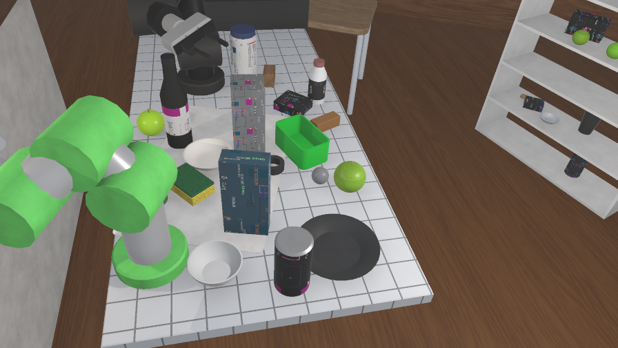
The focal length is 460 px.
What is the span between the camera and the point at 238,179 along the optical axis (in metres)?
0.84

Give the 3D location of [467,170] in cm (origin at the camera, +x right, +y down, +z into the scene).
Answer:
(72.3, -1.4, 209.5)

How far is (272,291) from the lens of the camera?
83.6cm

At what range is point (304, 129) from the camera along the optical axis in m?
1.17

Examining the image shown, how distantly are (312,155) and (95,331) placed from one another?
2.952 feet

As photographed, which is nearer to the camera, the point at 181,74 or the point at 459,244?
the point at 181,74

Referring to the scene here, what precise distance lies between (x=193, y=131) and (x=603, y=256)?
158.8cm

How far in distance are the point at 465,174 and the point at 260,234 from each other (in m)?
1.40

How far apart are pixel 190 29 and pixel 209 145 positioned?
0.885 feet

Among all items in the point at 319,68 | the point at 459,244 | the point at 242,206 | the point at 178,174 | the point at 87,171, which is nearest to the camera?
the point at 87,171

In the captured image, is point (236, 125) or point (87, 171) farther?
point (236, 125)

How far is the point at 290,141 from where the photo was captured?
42.76 inches

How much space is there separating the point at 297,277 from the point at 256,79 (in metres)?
0.47

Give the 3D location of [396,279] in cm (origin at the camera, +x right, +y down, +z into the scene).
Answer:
(16.7, 19.9, 87.3)

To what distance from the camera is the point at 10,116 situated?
123.0 centimetres

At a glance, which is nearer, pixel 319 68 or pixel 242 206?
pixel 242 206

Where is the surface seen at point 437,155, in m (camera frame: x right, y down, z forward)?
(0.605, -0.089, 2.170)

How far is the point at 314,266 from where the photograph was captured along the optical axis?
86.7cm

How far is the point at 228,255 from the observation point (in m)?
0.87

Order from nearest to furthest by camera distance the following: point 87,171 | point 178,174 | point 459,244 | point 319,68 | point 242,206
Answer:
1. point 87,171
2. point 242,206
3. point 178,174
4. point 319,68
5. point 459,244

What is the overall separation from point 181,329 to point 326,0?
6.357 ft

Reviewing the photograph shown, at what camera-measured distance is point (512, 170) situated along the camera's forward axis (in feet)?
6.95

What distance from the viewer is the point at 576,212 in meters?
1.93
